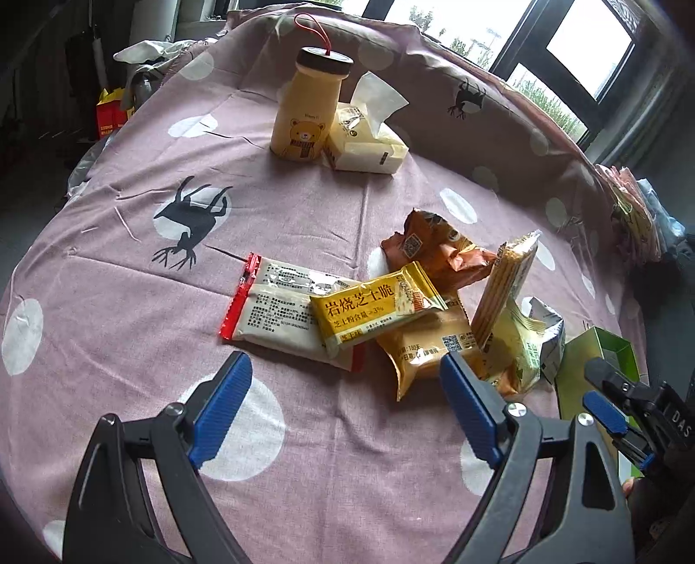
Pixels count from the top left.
Taking 12 cm as the threshold, is the surface at column 175, row 130 beyond it from the camera?
yes
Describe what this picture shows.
A gripper reaches over a spotted cloth with a pile of packaged snacks, a bottle, a pack of tissues and an open green box on it, near a window.
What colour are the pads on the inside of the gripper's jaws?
Blue
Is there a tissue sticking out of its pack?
Yes, there is.
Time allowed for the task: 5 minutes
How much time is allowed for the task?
5 minutes
From the camera's viewpoint, is the mauve cloth at column 130, row 269 closer in than the surface at column 364, row 86?
yes
how far between the mauve cloth at column 130, row 269 and the surface at column 245, row 386
Give it in cm. A rough figure will do.
14
In three-dimensional space, how far apart are the surface at column 287, row 113 and the surface at column 364, row 86? Give it in cm. A rough figure will do.
12
